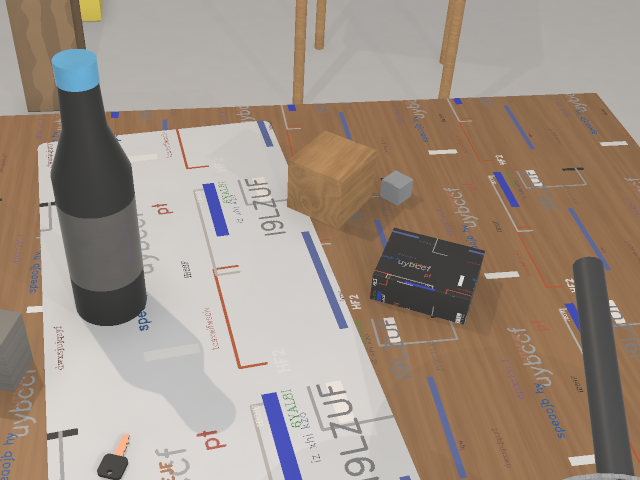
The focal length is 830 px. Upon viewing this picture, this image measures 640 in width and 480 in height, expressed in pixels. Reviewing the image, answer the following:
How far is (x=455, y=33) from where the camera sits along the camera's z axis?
6.601 feet

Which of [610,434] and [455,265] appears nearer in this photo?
[610,434]

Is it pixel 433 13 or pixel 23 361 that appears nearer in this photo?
pixel 23 361

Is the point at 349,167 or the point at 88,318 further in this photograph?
the point at 349,167

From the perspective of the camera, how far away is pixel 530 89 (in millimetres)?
2393

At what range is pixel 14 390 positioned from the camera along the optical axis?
0.637 m

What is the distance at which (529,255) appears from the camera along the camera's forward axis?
2.604ft

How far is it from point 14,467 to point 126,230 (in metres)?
0.190

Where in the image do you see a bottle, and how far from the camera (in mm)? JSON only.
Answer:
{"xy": [95, 199], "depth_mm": 610}

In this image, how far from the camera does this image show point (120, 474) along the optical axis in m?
0.582

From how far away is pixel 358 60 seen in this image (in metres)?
2.475

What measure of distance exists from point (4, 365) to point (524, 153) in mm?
590

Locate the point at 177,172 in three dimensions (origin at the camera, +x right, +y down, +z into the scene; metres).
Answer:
(-0.149, -0.070, 0.867)

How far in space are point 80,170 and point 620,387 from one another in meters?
0.400

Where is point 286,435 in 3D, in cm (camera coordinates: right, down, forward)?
(-2.5, 14.6, 61.9)

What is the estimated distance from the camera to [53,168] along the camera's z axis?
614mm

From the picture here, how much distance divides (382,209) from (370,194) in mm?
21

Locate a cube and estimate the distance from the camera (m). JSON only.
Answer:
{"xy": [396, 187], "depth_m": 0.831}

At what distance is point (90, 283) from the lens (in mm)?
663
